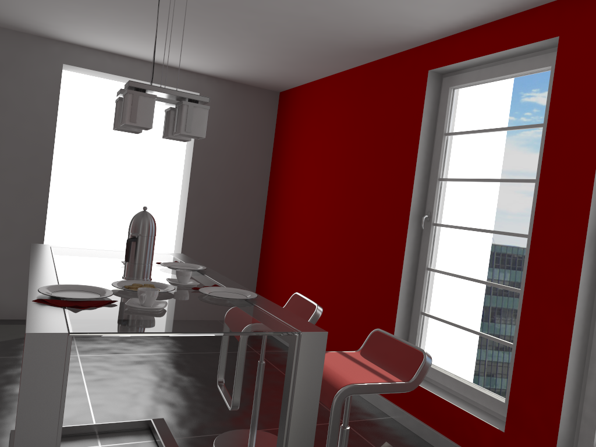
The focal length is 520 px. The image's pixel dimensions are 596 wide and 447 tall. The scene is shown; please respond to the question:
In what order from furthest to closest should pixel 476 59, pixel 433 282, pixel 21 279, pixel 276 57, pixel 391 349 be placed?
pixel 21 279 > pixel 276 57 > pixel 433 282 > pixel 476 59 > pixel 391 349

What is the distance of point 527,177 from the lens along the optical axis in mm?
2915

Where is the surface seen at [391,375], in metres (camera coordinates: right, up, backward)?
(0.37, -0.60, -2.04)

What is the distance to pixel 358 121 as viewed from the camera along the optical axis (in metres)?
4.29

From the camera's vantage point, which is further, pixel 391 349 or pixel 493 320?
pixel 493 320

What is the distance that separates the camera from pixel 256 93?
566cm

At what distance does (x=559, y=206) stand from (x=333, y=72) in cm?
264

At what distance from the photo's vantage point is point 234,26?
375cm

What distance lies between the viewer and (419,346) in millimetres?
3565

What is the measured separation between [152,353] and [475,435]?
8.53ft

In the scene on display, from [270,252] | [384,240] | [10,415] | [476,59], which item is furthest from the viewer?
[270,252]

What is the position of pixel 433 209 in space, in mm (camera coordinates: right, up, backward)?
(935, 98, -3552)

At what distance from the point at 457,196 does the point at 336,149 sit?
146 centimetres

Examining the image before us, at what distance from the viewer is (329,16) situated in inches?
131

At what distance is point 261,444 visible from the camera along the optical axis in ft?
9.46

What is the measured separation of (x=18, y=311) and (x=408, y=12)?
4209 mm

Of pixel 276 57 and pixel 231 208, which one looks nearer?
pixel 276 57

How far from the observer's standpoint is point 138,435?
9.31 ft

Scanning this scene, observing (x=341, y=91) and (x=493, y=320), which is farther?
(x=341, y=91)

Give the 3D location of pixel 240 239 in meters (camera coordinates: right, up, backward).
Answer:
(-0.64, -0.18, -5.72)

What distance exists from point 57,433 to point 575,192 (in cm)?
240

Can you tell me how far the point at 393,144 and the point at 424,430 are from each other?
78.1 inches

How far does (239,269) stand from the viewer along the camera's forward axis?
5742 millimetres
